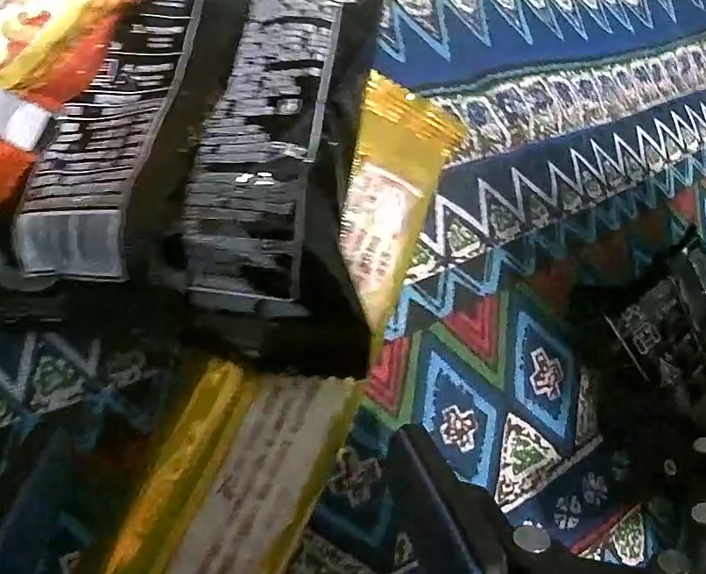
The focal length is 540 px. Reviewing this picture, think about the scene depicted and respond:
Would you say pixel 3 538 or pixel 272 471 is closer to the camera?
pixel 3 538

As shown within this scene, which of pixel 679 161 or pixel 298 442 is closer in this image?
pixel 298 442

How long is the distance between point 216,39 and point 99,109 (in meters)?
0.032

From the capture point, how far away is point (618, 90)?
0.224 m

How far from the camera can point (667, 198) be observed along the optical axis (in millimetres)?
213

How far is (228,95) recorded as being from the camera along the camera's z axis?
10.5 cm

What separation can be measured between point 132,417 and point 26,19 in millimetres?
94

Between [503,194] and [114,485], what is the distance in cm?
14.9

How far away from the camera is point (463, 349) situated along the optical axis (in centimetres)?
15.6

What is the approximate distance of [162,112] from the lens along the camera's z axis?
0.348 feet

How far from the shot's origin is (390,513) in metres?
0.133

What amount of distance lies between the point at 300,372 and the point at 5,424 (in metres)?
0.071

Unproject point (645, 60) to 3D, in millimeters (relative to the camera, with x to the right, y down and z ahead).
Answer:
(163, -116, 239)

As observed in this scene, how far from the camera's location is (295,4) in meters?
0.116

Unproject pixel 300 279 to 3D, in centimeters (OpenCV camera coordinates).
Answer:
(-0.9, -0.1, 9.3)

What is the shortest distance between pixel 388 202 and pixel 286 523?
0.245 feet

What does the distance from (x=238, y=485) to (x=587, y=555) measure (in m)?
0.118

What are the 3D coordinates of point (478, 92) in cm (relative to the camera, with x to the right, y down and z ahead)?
(5.0, -7.2, 19.0)

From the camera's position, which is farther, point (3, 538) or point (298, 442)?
point (298, 442)

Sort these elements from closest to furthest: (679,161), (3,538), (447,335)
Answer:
(3,538) < (447,335) < (679,161)

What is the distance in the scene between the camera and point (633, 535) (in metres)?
0.148

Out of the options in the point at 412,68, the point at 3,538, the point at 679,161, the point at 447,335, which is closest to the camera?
the point at 3,538

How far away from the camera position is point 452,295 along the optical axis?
0.528 feet
